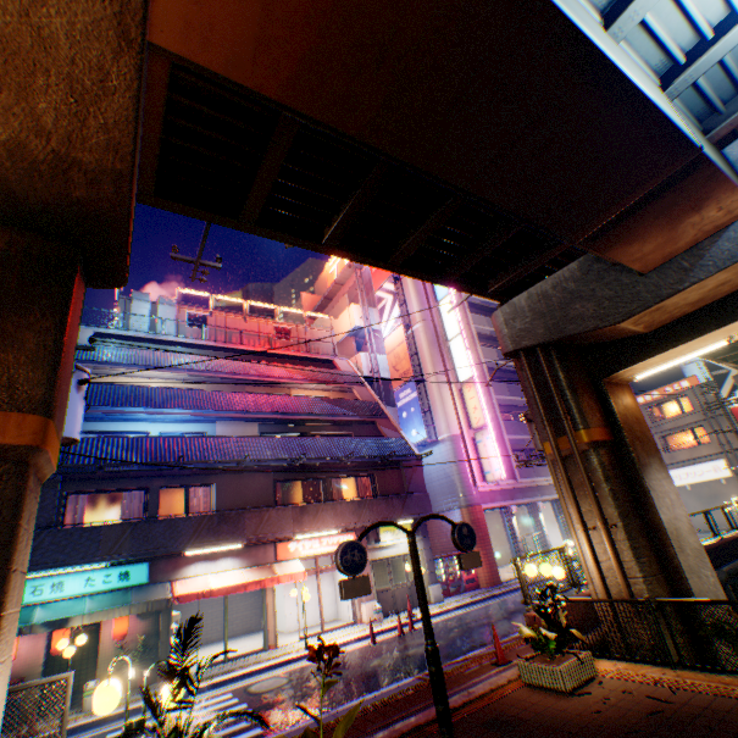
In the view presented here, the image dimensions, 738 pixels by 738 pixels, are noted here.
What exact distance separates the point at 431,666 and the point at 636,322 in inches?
332

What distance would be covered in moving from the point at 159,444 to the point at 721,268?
18.7 metres

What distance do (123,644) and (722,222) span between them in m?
20.8

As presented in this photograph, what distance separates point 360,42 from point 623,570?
10906 mm

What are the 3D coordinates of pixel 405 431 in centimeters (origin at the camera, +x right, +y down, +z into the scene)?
(268, 455, 2812)

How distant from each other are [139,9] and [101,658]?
18186 millimetres

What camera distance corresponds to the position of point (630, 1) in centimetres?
522

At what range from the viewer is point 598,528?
9.53m

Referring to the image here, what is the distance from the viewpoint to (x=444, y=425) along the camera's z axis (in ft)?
86.1

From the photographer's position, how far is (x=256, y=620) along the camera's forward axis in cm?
2101

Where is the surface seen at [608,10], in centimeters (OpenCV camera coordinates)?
(333, -497, 547)

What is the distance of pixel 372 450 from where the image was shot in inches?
838

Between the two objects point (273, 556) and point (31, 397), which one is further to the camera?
point (273, 556)

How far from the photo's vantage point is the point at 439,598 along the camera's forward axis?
2003 cm

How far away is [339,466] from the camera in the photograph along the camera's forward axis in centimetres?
2066

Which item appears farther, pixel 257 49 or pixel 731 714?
pixel 731 714

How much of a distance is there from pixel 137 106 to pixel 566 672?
10.5 metres

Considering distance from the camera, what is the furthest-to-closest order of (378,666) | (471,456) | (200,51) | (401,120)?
(471,456)
(378,666)
(401,120)
(200,51)

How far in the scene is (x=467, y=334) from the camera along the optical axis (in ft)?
103

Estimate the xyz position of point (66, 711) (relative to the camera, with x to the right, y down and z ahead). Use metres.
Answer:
(-4.27, 4.86, 5.48)

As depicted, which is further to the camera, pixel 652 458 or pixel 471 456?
pixel 471 456

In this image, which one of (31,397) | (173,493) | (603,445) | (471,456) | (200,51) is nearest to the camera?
(200,51)

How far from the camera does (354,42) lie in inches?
156
